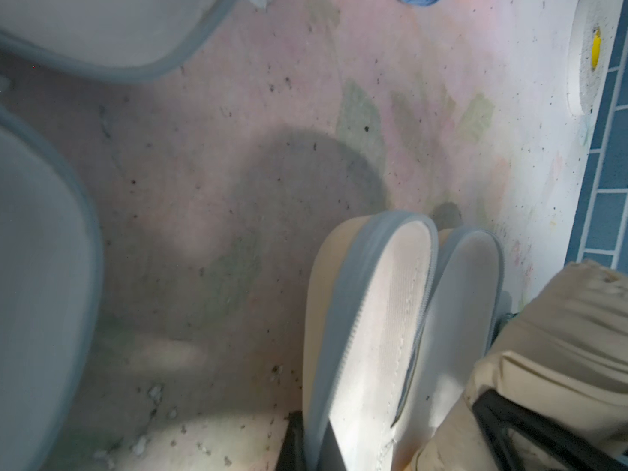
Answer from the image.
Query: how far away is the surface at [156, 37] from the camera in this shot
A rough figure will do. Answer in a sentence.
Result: The surface at [156, 37] is at a depth of 0.08 metres.
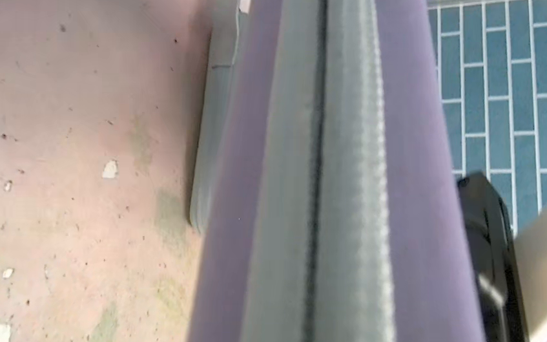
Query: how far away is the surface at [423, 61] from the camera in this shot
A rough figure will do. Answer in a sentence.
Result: The surface at [423, 61] is at a depth of 0.07 metres.
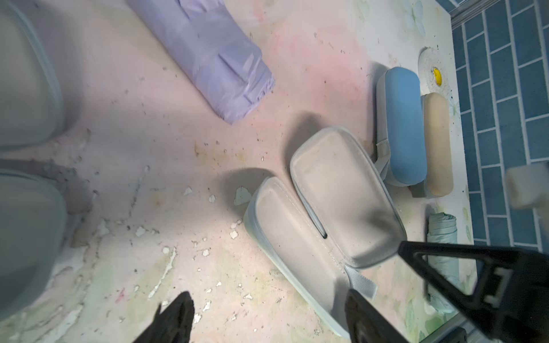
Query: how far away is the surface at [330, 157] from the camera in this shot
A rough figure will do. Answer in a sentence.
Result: The surface at [330, 157] is at a depth of 0.24 metres.
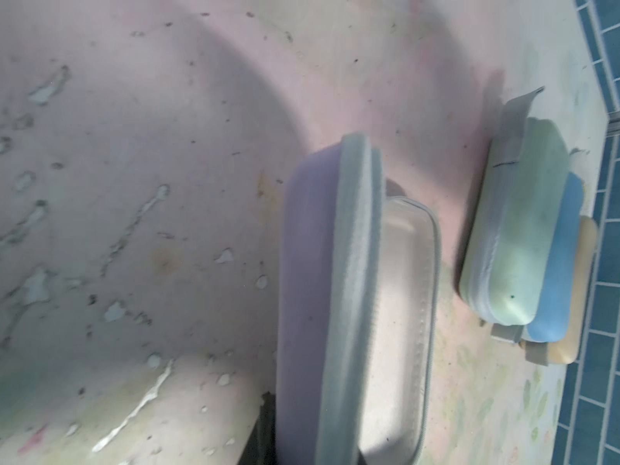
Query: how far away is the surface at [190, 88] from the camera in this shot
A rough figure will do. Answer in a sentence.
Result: The surface at [190, 88] is at a depth of 0.11 metres.
